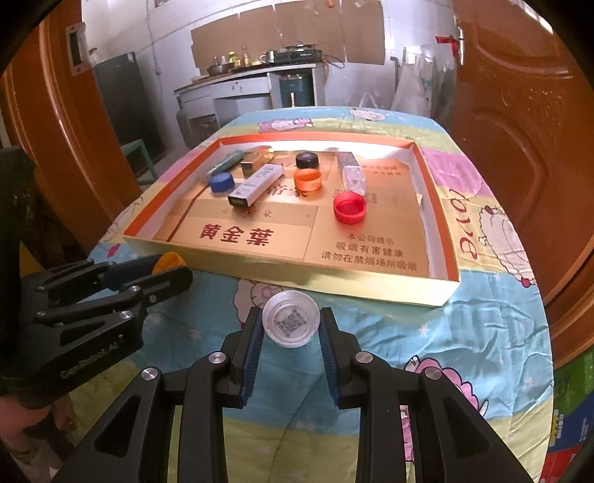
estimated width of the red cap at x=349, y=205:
0.031 m
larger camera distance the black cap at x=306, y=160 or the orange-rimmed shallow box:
the black cap
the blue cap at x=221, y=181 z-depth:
0.250 m
